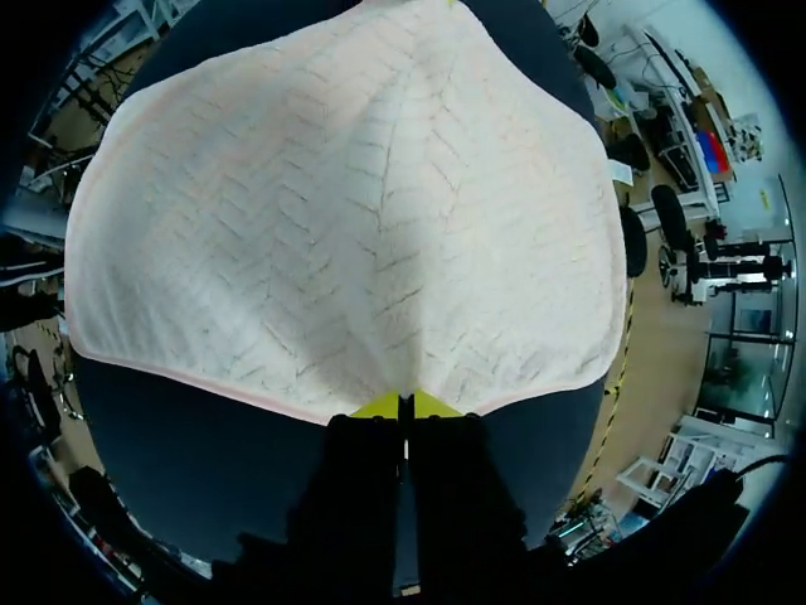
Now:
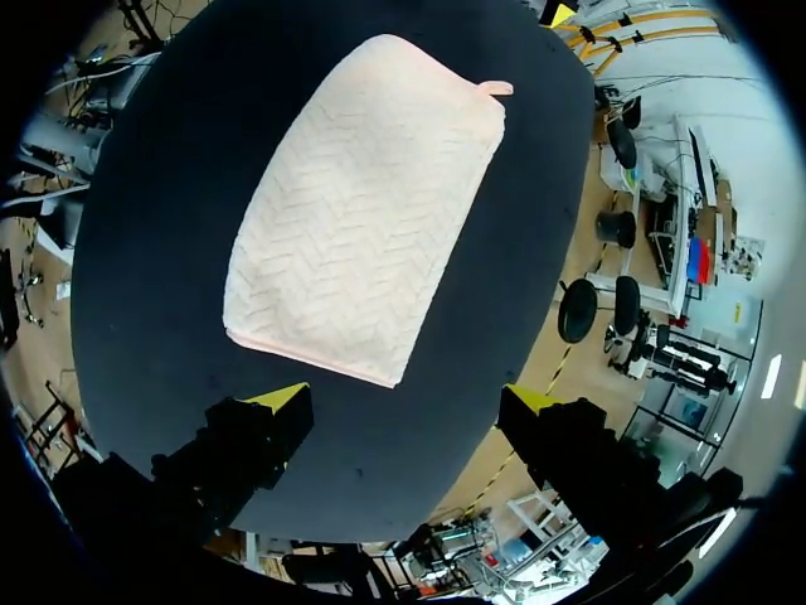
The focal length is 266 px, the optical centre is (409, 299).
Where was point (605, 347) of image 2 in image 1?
[663, 282]
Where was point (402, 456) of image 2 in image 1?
[521, 419]
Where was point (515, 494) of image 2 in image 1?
[623, 465]
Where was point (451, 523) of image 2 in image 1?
[565, 517]
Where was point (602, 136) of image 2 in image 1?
[575, 74]
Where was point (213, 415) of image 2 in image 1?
on the gripper
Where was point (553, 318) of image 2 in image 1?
hidden
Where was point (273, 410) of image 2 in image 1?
on the gripper
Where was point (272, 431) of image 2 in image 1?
on the gripper
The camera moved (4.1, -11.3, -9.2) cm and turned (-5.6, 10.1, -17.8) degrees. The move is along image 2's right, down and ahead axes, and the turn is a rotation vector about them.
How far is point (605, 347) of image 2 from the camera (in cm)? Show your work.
Match in image 1: (663, 282)
Lens distortion: too large to triangulate
Depth by eye ≈ 180.6 cm
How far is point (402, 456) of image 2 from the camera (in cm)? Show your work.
Match in image 1: (521, 419)
Lens distortion: too large to triangulate
Depth by eye ≈ 33.7 cm
